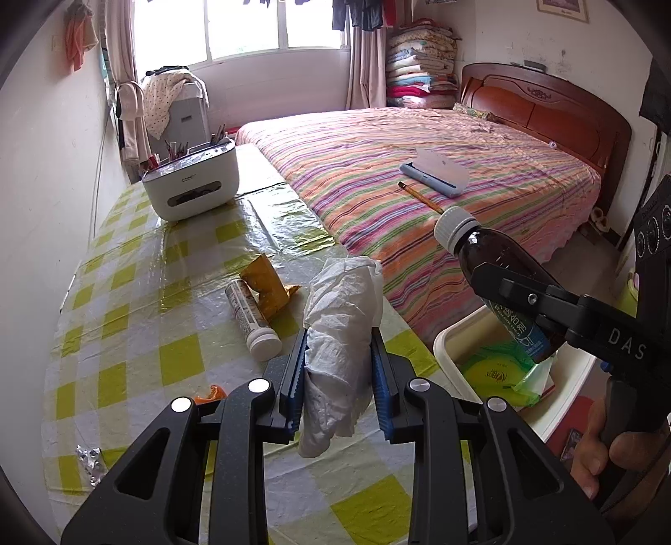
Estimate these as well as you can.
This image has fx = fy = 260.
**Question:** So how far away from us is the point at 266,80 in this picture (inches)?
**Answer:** 78 in.

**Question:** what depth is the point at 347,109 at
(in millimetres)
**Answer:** 2486 mm.

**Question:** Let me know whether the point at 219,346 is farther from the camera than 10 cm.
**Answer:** Yes.

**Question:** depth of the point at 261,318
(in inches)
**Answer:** 10 in.

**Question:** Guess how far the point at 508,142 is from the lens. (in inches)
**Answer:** 40 in.

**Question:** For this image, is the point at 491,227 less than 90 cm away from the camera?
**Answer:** Yes.

